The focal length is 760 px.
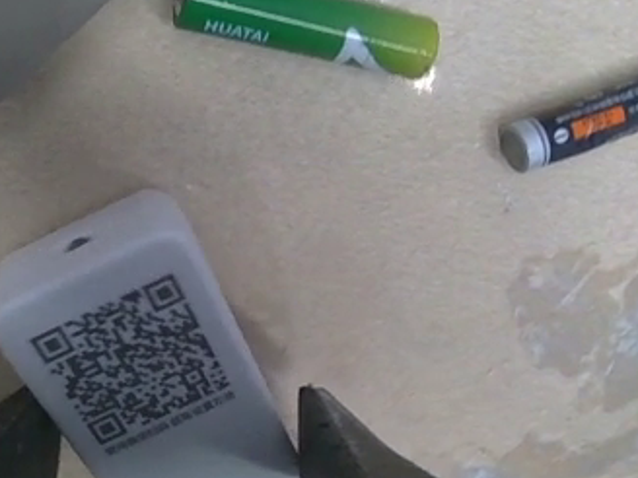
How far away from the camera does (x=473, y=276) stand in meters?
0.164

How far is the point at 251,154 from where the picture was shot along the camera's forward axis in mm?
136

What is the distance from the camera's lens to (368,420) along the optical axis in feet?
0.567

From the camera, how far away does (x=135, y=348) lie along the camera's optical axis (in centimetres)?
11.6

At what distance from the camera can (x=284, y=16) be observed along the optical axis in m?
0.118

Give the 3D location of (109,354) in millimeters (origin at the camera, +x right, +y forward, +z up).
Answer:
(-33, 115, -18)

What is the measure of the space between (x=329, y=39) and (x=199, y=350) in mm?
53

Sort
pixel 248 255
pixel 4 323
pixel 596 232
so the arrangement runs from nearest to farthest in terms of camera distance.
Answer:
pixel 4 323 < pixel 248 255 < pixel 596 232

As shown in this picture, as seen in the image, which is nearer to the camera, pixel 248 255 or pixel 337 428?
pixel 337 428

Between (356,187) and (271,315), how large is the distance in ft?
0.100

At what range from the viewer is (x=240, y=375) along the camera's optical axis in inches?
4.91

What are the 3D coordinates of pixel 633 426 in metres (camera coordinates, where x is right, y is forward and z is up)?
(0.080, 0.203, -0.048)

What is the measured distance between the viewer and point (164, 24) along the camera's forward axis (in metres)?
0.121

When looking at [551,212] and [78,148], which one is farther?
[551,212]

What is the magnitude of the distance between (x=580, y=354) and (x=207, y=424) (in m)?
0.098

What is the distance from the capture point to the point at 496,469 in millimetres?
193

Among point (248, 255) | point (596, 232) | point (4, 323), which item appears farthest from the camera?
point (596, 232)

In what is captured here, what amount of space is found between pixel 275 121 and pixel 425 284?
0.163ft

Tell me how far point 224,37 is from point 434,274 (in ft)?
0.224

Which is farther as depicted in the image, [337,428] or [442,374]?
[442,374]

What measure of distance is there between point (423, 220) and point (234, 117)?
0.045 meters

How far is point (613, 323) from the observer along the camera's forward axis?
0.603 ft

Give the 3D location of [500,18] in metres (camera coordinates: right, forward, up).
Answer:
(0.031, 0.141, 0.039)
